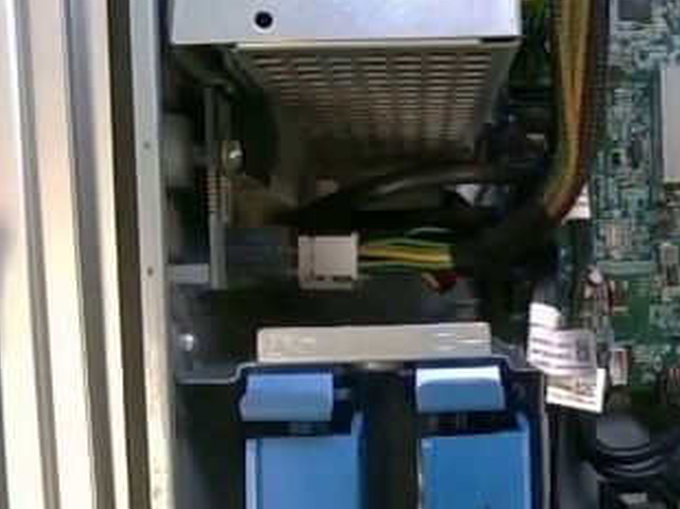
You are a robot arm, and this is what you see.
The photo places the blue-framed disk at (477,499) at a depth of sixteen centimetres.
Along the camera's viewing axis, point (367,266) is twenty-two centimetres out.
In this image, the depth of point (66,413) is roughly thirty-three centimetres.
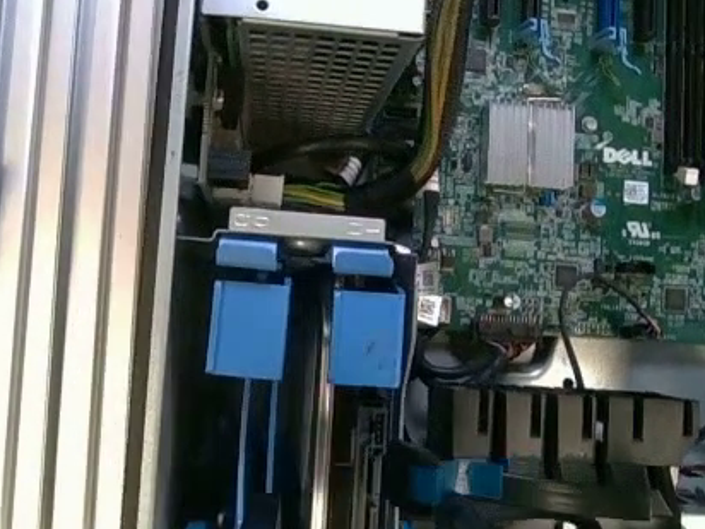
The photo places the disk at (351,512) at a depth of nineteen centimetres.
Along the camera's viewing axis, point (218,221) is twenty-two centimetres out.
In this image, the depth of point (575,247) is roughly thirty-four centimetres.
